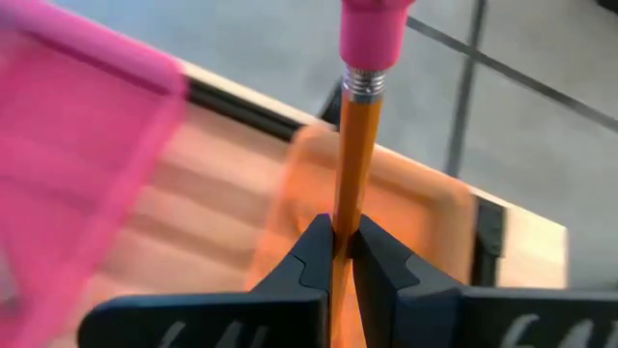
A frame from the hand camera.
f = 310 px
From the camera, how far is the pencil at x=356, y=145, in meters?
0.072 meters

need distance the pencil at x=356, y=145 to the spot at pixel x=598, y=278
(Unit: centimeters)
207.6 centimeters

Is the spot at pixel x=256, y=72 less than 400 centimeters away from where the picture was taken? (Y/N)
Y

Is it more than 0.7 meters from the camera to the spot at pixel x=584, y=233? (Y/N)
Y

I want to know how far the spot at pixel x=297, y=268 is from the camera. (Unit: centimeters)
6.8 centimeters

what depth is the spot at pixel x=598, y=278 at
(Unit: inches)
60.3 inches

